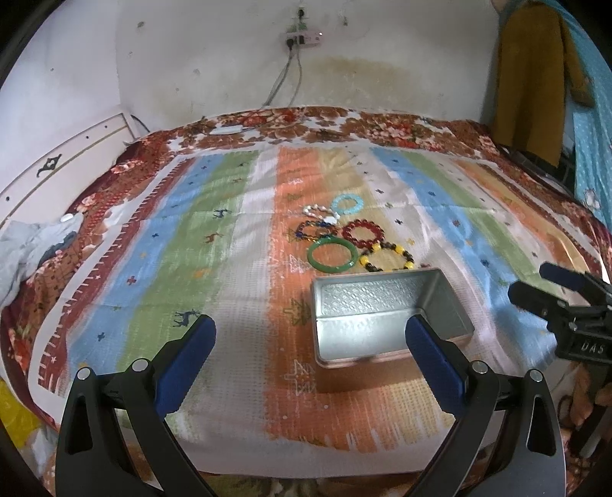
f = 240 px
I want to know how far pixel [325, 158] is from pixel [460, 161]. Answer in cm.
58.1 cm.
Which has the larger depth value, pixel [325, 158] or pixel [207, 69]?
Pixel [207, 69].
Figure out whether pixel [460, 161] or pixel [348, 338] is nearer the camera.
Pixel [348, 338].
